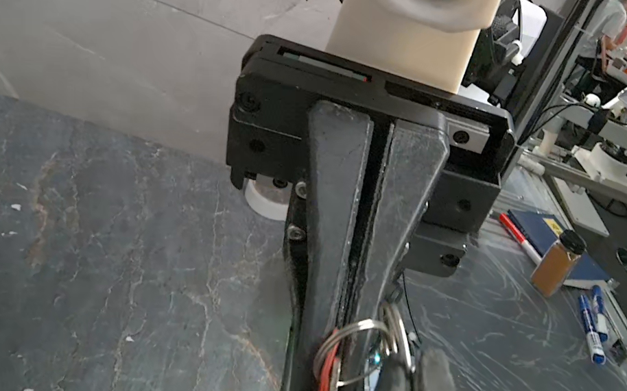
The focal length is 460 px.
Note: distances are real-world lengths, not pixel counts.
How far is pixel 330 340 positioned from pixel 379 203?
37mm

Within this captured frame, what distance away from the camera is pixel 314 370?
0.116 metres

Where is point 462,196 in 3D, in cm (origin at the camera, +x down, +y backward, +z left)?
(0.0, -17.2, -5.8)

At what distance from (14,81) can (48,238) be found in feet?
1.106

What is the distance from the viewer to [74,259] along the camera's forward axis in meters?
0.571

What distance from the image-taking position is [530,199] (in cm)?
99.3

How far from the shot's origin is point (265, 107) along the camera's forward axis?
0.155 m

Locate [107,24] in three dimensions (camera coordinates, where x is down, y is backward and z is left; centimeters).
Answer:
(-24.0, -73.0, 29.3)

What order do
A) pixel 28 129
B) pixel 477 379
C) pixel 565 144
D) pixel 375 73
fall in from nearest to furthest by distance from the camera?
pixel 375 73, pixel 477 379, pixel 28 129, pixel 565 144

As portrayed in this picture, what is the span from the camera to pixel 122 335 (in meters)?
0.521

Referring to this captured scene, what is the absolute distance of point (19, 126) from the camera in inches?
27.50

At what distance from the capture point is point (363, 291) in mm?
123

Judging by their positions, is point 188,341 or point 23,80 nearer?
point 188,341

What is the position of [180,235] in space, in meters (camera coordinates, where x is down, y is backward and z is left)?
(0.040, -0.639, 0.156)

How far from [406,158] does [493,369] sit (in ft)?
1.835

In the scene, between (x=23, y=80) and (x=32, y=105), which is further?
(x=23, y=80)

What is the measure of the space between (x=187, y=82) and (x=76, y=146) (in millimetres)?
168

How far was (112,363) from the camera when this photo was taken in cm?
50.0

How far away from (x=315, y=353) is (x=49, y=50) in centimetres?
78.6

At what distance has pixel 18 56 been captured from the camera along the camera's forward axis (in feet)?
2.529

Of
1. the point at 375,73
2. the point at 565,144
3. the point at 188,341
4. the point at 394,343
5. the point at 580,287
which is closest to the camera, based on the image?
the point at 394,343

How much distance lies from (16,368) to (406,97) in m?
0.447

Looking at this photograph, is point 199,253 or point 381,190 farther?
point 199,253
